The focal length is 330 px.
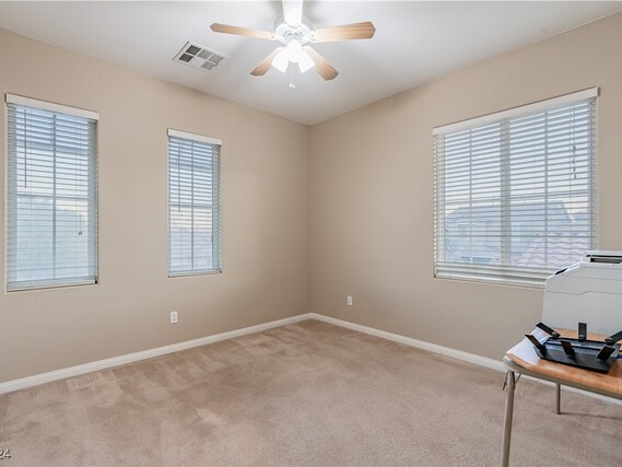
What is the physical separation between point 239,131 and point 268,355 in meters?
2.57

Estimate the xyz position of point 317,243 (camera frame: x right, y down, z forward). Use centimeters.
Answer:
(9, 14, 469)

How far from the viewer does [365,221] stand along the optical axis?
410 cm

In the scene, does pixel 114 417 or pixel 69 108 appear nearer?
pixel 114 417

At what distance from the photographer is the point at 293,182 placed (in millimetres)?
4591

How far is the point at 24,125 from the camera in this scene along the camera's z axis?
8.45 feet

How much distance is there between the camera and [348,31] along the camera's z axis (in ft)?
6.99

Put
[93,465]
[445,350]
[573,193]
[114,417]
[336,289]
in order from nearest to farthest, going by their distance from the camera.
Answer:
[93,465] → [114,417] → [573,193] → [445,350] → [336,289]

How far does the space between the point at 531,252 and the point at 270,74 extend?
285 centimetres

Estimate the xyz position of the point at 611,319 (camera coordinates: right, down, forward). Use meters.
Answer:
(1.50, 0.43, 1.72)

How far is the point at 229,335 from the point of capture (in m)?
3.82

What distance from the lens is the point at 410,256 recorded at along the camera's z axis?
3645 mm

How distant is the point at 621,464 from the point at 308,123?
14.2 feet

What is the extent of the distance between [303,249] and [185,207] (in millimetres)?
1786

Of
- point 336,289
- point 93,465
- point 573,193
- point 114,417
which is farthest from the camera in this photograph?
point 336,289

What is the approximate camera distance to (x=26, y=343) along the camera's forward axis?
8.34ft

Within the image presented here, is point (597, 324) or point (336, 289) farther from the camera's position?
point (336, 289)

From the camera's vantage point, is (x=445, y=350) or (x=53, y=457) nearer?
(x=53, y=457)

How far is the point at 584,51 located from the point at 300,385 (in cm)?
335

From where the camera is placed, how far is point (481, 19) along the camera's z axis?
8.16ft

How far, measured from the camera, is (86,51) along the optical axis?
2.77m

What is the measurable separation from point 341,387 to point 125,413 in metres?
1.56

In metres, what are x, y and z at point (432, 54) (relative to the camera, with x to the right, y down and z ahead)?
(1.05, -1.55, 2.93)
